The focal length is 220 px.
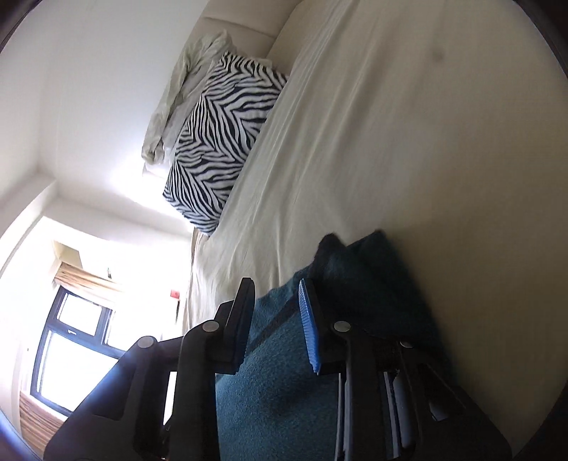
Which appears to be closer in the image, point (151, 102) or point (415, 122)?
point (415, 122)

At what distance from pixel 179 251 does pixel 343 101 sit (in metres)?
2.351

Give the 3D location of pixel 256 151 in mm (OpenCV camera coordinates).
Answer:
(-43, -166, 453)

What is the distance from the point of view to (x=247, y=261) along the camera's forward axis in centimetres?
28.0

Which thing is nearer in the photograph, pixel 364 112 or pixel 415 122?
pixel 415 122

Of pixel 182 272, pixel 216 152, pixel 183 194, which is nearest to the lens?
pixel 216 152

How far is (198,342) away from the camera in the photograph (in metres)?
0.065

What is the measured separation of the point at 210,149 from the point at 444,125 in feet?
1.922

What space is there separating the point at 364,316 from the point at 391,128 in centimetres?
11.0

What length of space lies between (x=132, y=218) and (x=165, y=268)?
0.696 m

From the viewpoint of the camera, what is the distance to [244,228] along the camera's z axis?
0.343 metres

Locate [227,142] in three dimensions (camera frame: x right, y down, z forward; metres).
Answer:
(-0.127, -0.225, 0.535)

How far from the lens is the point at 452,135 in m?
0.071

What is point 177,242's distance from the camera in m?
2.261

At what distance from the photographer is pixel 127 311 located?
7.148ft

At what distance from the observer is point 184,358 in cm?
5.6

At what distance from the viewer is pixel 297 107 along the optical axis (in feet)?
0.921
